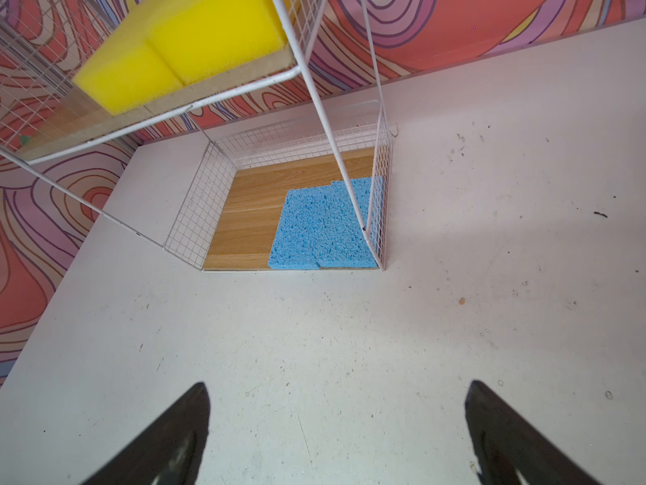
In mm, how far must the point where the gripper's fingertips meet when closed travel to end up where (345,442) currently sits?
228

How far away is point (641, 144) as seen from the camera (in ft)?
0.945

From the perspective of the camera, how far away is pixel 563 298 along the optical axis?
255 millimetres

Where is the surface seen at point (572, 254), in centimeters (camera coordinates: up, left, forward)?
(-1.2, -25.6, 26.8)

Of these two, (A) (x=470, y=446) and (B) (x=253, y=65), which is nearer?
(B) (x=253, y=65)

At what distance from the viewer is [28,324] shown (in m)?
0.612

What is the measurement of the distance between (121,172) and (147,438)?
3.039 feet

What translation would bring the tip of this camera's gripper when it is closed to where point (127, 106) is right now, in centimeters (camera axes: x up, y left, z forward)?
(13.5, 13.2, 9.1)

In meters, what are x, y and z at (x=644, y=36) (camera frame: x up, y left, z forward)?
(0.255, -0.428, 0.345)

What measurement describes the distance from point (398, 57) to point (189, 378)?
597 mm

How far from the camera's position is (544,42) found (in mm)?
425

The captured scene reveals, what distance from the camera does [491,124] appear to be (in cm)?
37.3

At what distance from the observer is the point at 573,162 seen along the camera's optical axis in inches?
12.12

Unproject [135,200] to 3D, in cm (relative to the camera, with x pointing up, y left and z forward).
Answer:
(9.2, 43.6, 65.4)

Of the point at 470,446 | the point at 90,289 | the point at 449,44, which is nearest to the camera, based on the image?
the point at 470,446

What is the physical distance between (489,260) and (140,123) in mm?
345

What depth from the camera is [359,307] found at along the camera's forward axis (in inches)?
12.95

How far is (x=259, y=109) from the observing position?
638mm

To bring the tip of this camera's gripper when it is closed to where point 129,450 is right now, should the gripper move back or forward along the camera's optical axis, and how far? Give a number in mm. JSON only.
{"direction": "back", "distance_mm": 26}

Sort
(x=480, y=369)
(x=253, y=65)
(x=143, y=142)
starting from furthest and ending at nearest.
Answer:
1. (x=143, y=142)
2. (x=480, y=369)
3. (x=253, y=65)

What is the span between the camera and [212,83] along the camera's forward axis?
0.523 ft

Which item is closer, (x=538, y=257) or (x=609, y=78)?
(x=538, y=257)

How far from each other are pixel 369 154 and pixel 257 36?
0.305 m

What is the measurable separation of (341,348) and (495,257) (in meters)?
0.199

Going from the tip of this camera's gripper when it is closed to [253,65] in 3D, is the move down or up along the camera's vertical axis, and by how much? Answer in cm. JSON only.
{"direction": "up", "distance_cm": 13.8}

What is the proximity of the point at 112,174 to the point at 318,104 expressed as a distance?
2.797 ft

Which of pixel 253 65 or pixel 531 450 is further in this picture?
pixel 253 65
